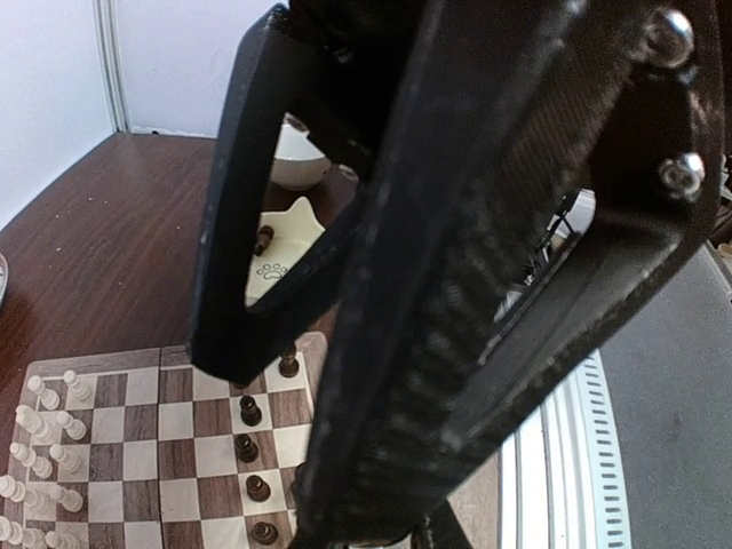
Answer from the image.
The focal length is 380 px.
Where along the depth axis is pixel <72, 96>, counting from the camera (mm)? 492 millimetres
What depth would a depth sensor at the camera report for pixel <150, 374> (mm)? 270 millimetres
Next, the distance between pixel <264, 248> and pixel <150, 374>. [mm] 187 millimetres
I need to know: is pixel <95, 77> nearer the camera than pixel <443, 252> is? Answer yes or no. No
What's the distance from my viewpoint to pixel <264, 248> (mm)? 406 millimetres
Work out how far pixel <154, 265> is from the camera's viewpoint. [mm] 384 millimetres
